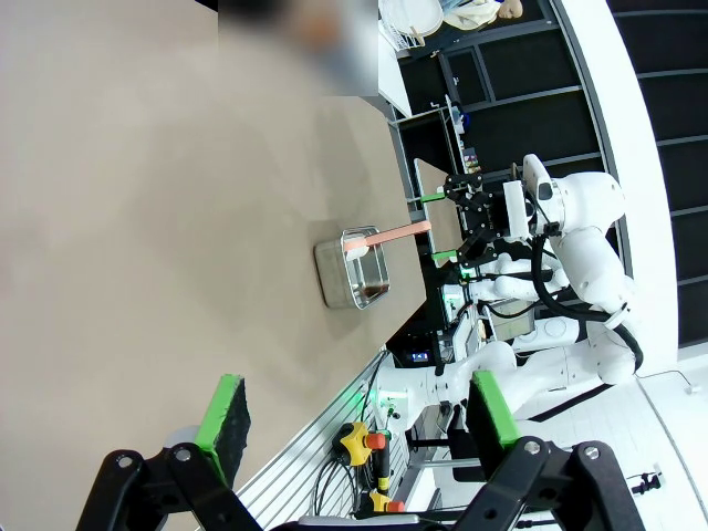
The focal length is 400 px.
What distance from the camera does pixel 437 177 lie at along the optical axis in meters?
2.447

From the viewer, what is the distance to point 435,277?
6.892 ft

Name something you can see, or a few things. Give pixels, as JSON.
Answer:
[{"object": "pan", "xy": [347, 277]}]

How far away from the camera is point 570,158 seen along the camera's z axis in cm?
409.7

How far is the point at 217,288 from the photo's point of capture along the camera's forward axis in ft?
1.346

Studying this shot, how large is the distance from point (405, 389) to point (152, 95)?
93.9cm

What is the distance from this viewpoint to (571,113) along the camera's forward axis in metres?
3.984

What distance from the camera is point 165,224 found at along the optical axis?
356 mm

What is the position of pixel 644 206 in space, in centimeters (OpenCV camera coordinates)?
(335.1, -75.3, 372.9)

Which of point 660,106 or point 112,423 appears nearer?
point 112,423

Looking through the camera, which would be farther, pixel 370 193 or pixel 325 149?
pixel 370 193

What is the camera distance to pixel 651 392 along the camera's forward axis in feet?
11.122

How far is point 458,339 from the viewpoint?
7.225 feet

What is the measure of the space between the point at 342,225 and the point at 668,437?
352.4 cm

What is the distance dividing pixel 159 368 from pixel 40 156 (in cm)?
20.7

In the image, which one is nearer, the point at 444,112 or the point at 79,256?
the point at 79,256

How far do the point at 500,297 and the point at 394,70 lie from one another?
128.9 centimetres

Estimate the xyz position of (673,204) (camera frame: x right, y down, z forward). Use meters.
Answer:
(3.793, -0.802, 3.639)
